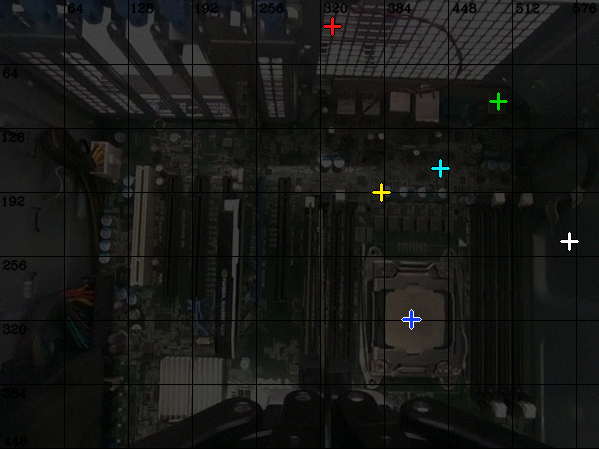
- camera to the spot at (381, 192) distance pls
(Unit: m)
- 0.275m
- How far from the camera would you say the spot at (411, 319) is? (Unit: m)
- 0.265m
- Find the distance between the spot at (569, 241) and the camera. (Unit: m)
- 0.245m
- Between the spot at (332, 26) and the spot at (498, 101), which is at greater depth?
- The spot at (498, 101)
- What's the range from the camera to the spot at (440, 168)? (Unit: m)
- 0.280m
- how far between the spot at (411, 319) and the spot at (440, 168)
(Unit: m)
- 0.115m
